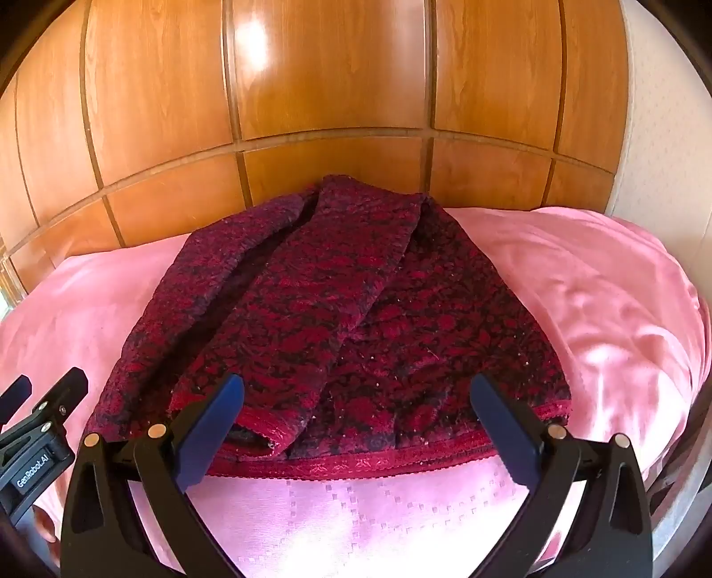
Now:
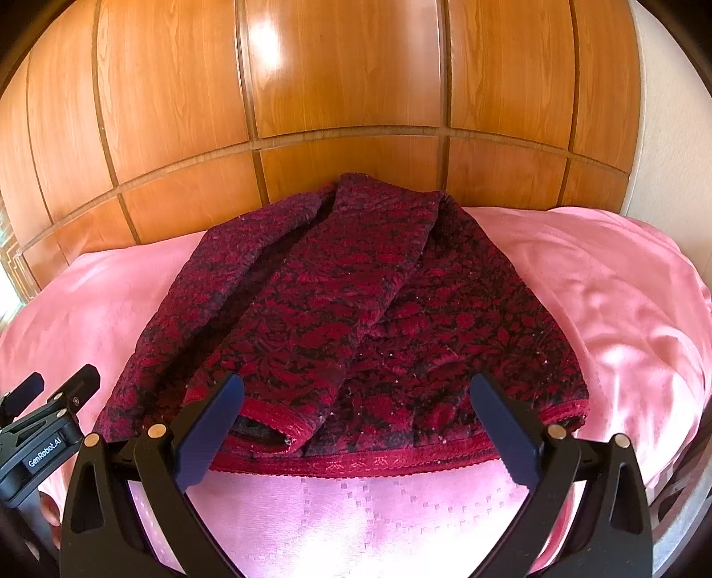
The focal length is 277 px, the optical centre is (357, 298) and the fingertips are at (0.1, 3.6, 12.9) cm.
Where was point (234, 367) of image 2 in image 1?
[217, 372]
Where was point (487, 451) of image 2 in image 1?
[469, 452]
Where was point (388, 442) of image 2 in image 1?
[369, 444]
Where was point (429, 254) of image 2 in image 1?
[410, 256]
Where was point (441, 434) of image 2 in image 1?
[423, 436]
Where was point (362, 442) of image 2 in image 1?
[344, 445]
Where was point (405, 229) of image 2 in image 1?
[386, 231]
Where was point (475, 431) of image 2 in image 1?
[457, 433]
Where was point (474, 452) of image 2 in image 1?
[456, 453]
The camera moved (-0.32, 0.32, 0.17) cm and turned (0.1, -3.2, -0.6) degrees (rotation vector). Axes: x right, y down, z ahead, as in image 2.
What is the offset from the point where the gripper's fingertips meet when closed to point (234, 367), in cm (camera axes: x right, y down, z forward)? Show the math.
Match in image 1: (217, 372)
Lens distortion: too large to triangulate
Estimated depth ≈ 15.2 cm
Right of the camera ≈ -7.4 cm
Down from the camera ≈ 4.2 cm
From the fingertips = (right, down, depth) - fingertips = (-7.4, 4.2, 15.2) - (0.1, 3.6, 12.9) = (-7.5, 0.6, 2.3) cm
Would closing now pinch that exact spot? no
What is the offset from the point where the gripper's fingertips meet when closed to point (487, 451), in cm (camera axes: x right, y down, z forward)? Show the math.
Match in image 1: (469, 452)
Lens distortion: too large to triangulate
Estimated depth ≈ 12.9 cm
Right of the camera ≈ 7.5 cm
Down from the camera ≈ 8.9 cm
From the fingertips = (right, down, depth) - fingertips = (7.5, 8.9, 12.9) - (0.1, 3.6, 12.9) = (7.4, 5.3, 0.0) cm
Would closing now pinch that exact spot? no
